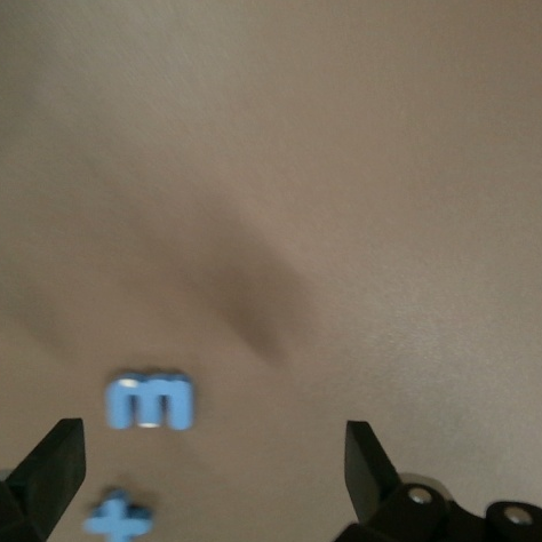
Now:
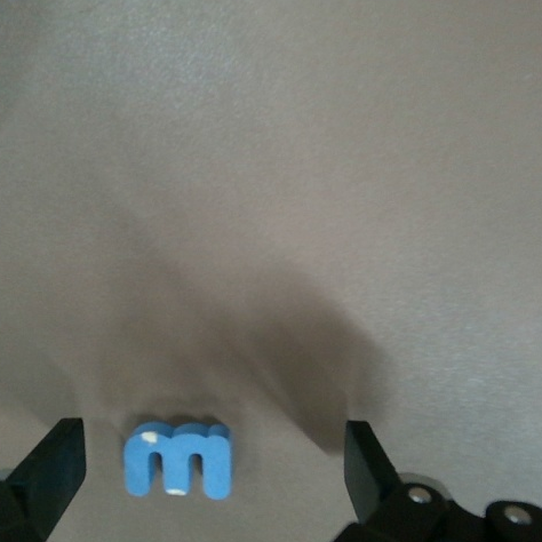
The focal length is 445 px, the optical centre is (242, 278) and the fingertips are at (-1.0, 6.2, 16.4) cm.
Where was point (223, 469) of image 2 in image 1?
[187, 406]
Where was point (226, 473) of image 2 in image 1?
[189, 409]
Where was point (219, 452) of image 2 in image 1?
[182, 393]
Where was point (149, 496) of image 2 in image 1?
[126, 429]
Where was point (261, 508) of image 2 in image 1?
[216, 436]
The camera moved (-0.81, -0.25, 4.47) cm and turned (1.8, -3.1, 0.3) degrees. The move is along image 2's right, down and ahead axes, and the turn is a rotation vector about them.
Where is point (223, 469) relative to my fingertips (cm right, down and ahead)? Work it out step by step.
Match in image 1: (187, 406)
Lens distortion: small
Without the rotation = (187, 406) rotated by (-1.8, 3.1, -0.3) degrees = (212, 421)
Disparity in y = 421 - 469 = -48 px
Pixels from centre = 421 - 278 = 143 px
Depth = (focal length * move down - pixels from centre * move ahead) / disparity = (445 * (-0.25) - 143 * 4.47) / (-48) = (-111.25 - 639.21) / (-48) = -750.46 / (-48) = 15.6 cm
Right of the camera = (x - centre x) * depth / focal length = (223 - 242) * 15.6 / 445 = -0.7 cm
Down from the camera = (y - centre y) * depth / focal length = (469 - 278) * 15.6 / 445 = 6.7 cm
Offset = (right, down, depth) - fingertips = (-0.7, 6.7, 15.6) - (-1.0, 6.2, 16.4) = (0.3, 0.5, -0.8) cm
Between the fingers? yes
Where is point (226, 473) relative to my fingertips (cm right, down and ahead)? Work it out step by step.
Match in image 1: (189, 409)
Lens distortion: small
Without the rotation = (189, 409) rotated by (-1.8, 3.1, -0.3) degrees = (214, 424)
Disparity in y = 424 - 473 = -49 px
Pixels from centre = 424 - 278 = 146 px
Depth = (focal length * move down - pixels from centre * move ahead) / disparity = (445 * (-0.25) - 146 * 4.47) / (-49) = (-111.25 - 652.62) / (-49) = -763.87 / (-49) = 15.6 cm
Right of the camera = (x - centre x) * depth / focal length = (226 - 242) * 15.6 / 445 = -0.6 cm
Down from the camera = (y - centre y) * depth / focal length = (473 - 278) * 15.6 / 445 = 6.8 cm
Offset = (right, down, depth) - fingertips = (-0.6, 6.8, 15.6) - (-1.0, 6.2, 16.4) = (0.4, 0.6, -0.8) cm
Between the fingers? yes
